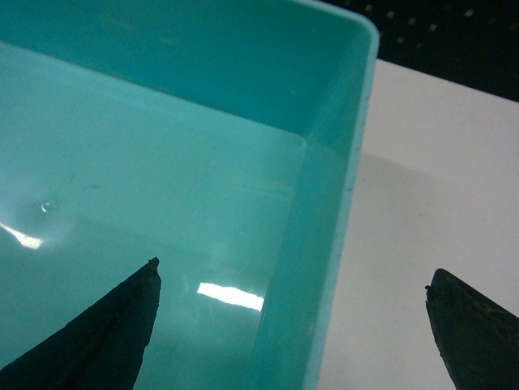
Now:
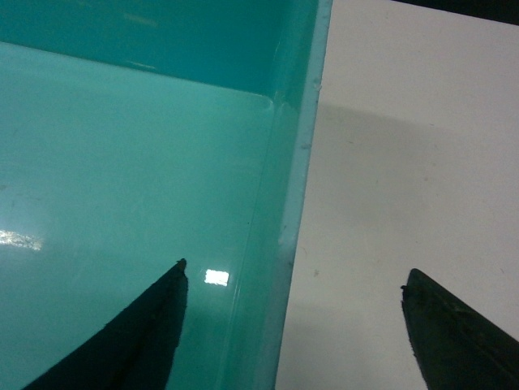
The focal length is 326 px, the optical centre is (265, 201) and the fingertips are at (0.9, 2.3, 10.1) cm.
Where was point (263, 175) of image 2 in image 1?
[295, 200]
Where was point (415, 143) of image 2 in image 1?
[415, 185]
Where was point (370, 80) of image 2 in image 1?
[382, 131]
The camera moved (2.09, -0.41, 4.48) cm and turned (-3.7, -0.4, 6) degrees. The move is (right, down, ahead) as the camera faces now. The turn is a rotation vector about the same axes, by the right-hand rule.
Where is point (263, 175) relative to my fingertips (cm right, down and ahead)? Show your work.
Match in image 1: (295, 200)
Lens distortion: small
Without the rotation = (295, 200) rotated by (3.7, 0.4, -6) degrees = (296, 176)
Parallax in x = 296 - 263 = 33 px
Pixels from centre = 296 - 265 = 31 px
Depth = (focal length * move right - pixels from centre * move ahead) / parallax = (326 * 2.09 - 31 * 4.48) / 33 = (681.34 - 138.88) / 33 = 542.46 / 33 = 16.4 cm
Right of the camera = (x - centre x) * depth / focal length = (263 - 265) * 16.4 / 326 = -0.1 cm
Down from the camera = (y - centre y) * depth / focal length = (175 - 201) * 16.4 / 326 = -1.3 cm
From the fingertips = (right, down, depth) - fingertips = (-0.1, -1.3, 16.4) - (0.9, 2.3, 10.1) = (-1.0, -3.6, 6.3) cm
Would closing now pinch that exact spot? no
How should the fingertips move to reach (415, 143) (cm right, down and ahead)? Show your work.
Match in image 1: (415, 185)
Lens distortion: small
Without the rotation = (415, 185) rotated by (3.7, 0.4, -6) degrees = (415, 148)
Parallax in y = 148 - 143 = 5 px, too small to triangulate
Estimated depth ≈ 19.6 cm
Right of the camera = (x - centre x) * depth / focal length = (415 - 265) * 19.6 / 326 = 9.0 cm
Down from the camera = (y - centre y) * depth / focal length = (143 - 201) * 19.6 / 326 = -3.5 cm
From the fingertips = (right, down, depth) - fingertips = (9.0, -3.5, 19.6) - (0.9, 2.3, 10.1) = (8.1, -5.8, 9.5) cm
Would closing now pinch that exact spot? no
